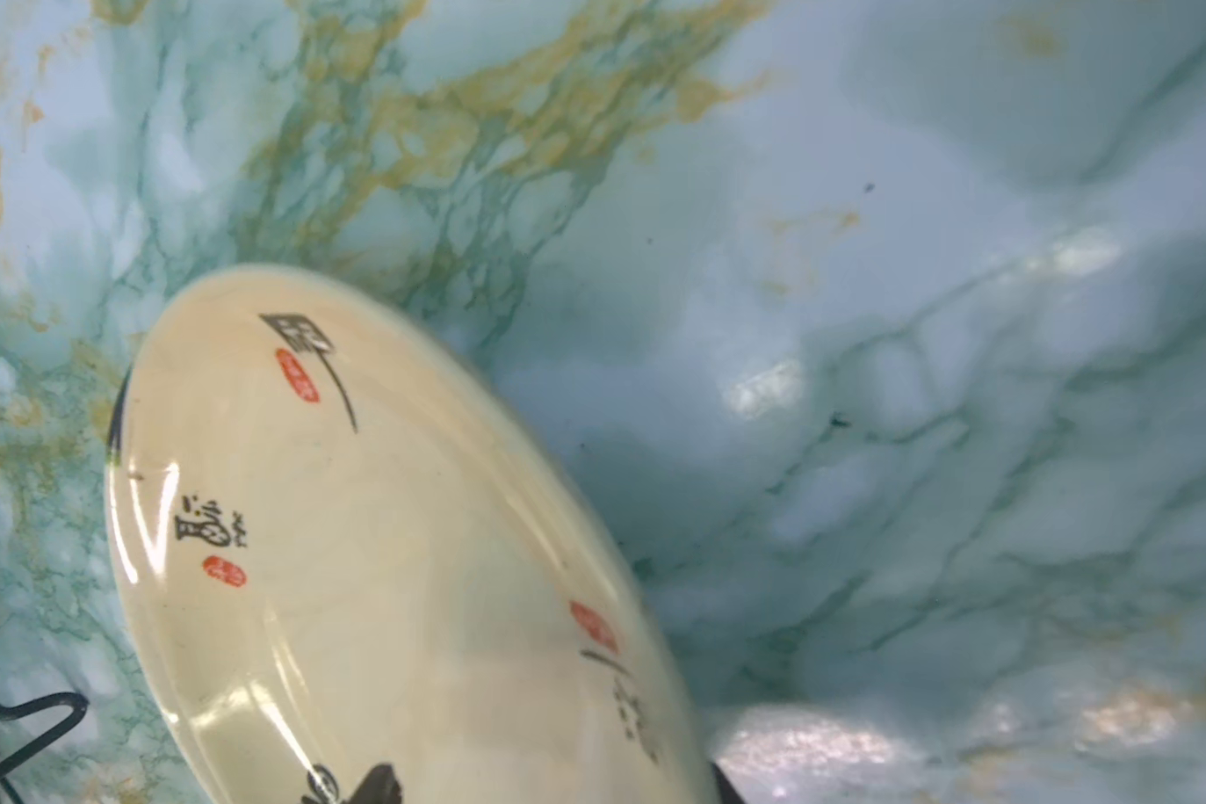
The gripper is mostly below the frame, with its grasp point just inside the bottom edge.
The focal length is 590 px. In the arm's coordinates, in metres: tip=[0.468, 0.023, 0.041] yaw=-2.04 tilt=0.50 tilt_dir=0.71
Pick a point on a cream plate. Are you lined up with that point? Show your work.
Cream plate: pixel (377, 586)
Going straight down, the gripper lands at: (569, 733)
Gap right in the picture ~ -0.045 m
Gap up in the picture ~ 0.016 m
Picture right, in the arm's axes = (cos(yaw), sin(yaw)) = (cos(-2.04), sin(-2.04)) = (-0.452, -0.892)
Picture up, in the arm's axes = (-sin(yaw), cos(yaw)) = (0.892, -0.452)
Move = gap right * picture right + gap up * picture up = -0.045 * (-0.452, -0.892) + 0.016 * (0.892, -0.452) = (0.035, 0.033) m
Target = tip + move = (0.468, 0.023) + (0.035, 0.033) = (0.503, 0.056) m
Distance to move = sqrt(0.035**2 + 0.033**2) = 0.048 m
Lined up (within 0.02 m)? 0.048 >= 0.02, so no
